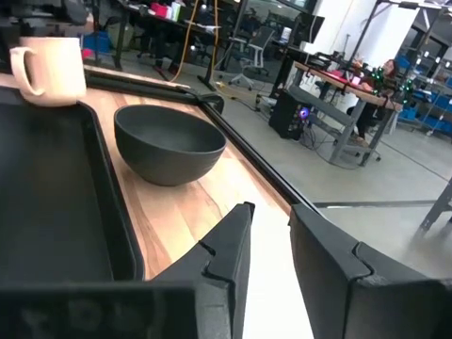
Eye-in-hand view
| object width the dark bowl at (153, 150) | 0.125 m. |
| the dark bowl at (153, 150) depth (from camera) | 0.344 m. |
